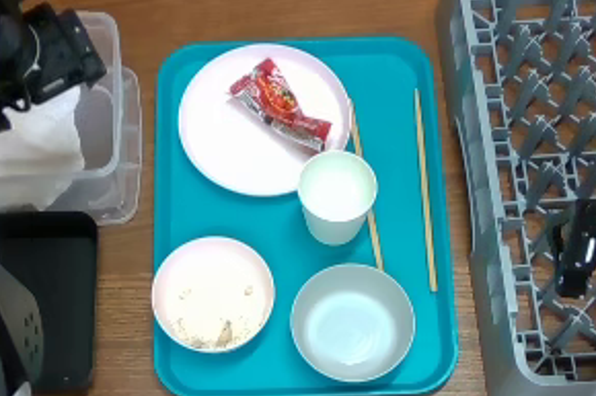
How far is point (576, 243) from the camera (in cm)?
61.0
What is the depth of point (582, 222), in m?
0.61
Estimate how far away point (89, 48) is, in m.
0.81
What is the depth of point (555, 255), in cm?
65.9
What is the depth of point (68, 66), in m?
0.78
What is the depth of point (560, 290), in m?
0.63
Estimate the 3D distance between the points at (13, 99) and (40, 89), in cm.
2.3
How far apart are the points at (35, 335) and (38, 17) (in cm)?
30.6
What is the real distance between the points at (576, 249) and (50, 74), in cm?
44.8
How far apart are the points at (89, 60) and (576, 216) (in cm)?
43.4
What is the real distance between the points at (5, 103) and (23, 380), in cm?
27.6
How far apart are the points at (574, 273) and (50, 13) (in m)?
0.48
